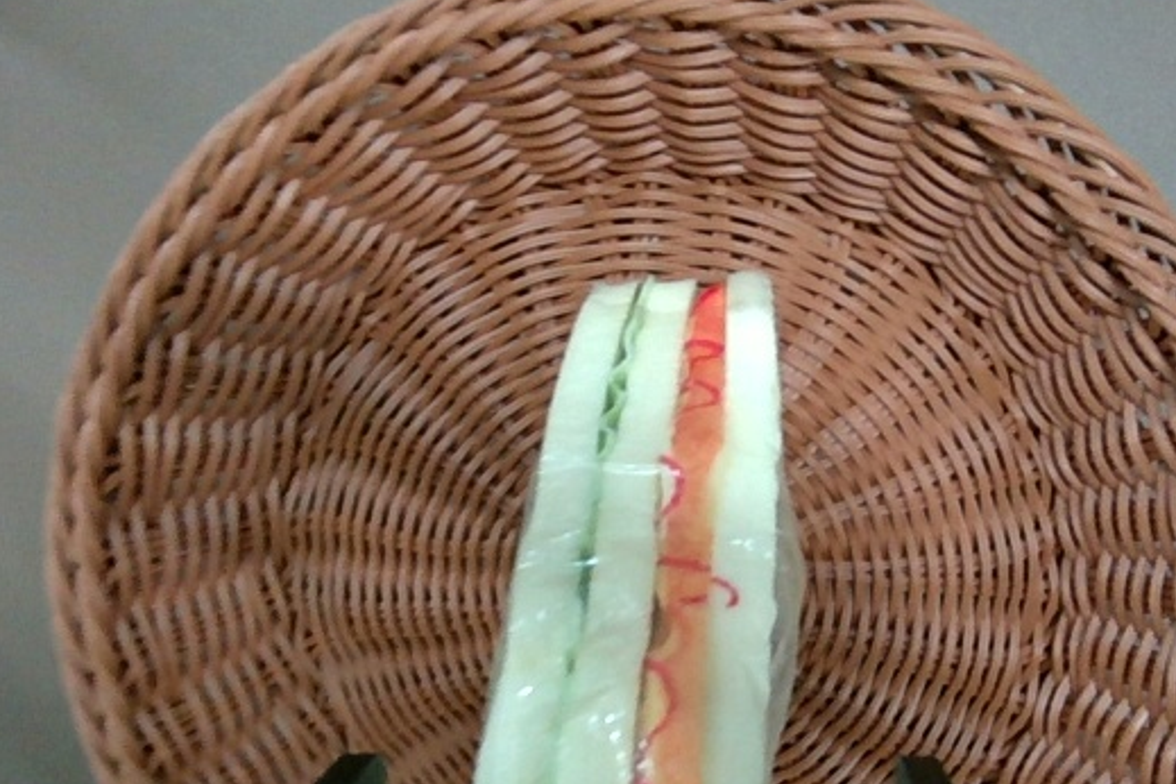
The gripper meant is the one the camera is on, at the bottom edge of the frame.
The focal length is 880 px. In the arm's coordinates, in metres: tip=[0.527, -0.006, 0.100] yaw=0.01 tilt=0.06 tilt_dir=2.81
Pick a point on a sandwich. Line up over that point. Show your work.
Sandwich: pixel (640, 660)
Spot straight below the gripper: (647, 771)
Error right in the picture: about 0.000 m
Error up in the picture: about 0.024 m
Picture right, in the arm's axes = (cos(yaw), sin(yaw)) = (cos(0.01), sin(0.01)) = (1.000, 0.010)
Picture up, in the arm's axes = (-sin(yaw), cos(yaw)) = (-0.010, 1.000)
Move = error right * picture right + error up * picture up = 0.000 * (1.000, 0.010) + 0.024 * (-0.010, 1.000) = (0.000, 0.024) m
New position = tip + move = (0.527, -0.006) + (0.000, 0.024) = (0.527, 0.018) m
Distance to move = sqrt(0.000^2 + 0.024^2) = 0.024 m
Lined up before moving (within 0.02 m)? 0.024 >= 0.02, so no
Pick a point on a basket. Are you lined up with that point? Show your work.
Basket: pixel (1002, 388)
Spot straight below the gripper: (647, 771)
Error right in the picture: about 0.085 m
Error up in the picture: about 0.067 m
Picture right, in the arm's axes = (cos(yaw), sin(yaw)) = (cos(0.01), sin(0.01)) = (1.000, 0.010)
Picture up, in the arm's axes = (-sin(yaw), cos(yaw)) = (-0.010, 1.000)
Move = error right * picture right + error up * picture up = 0.085 * (1.000, 0.010) + 0.067 * (-0.010, 1.000) = (0.084, 0.068) m
New position = tip + move = (0.527, -0.006) + (0.084, 0.068) = (0.611, 0.062) m
Distance to move = sqrt(0.084^2 + 0.068^2) = 0.108 m
Lined up (within 0.02 m)? 0.108 >= 0.02, so no
